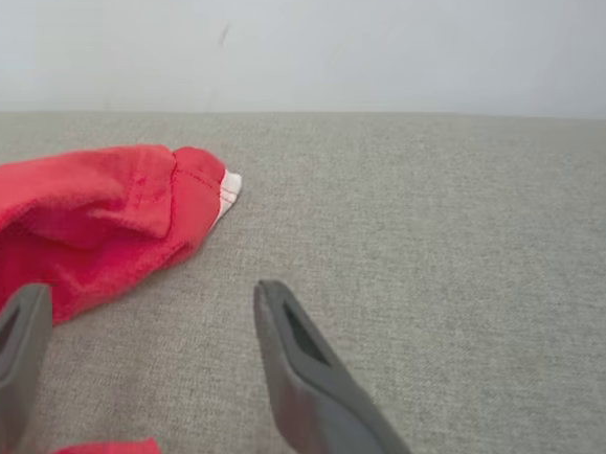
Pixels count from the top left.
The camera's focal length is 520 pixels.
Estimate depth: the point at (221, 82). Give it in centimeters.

49.3 centimeters

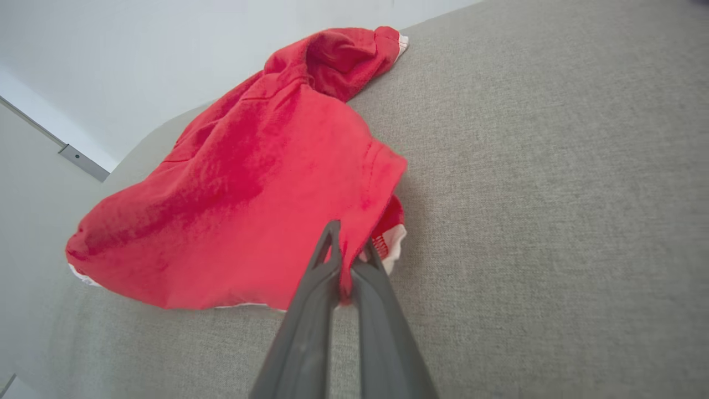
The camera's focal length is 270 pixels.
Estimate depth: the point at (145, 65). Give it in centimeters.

63.5 centimeters

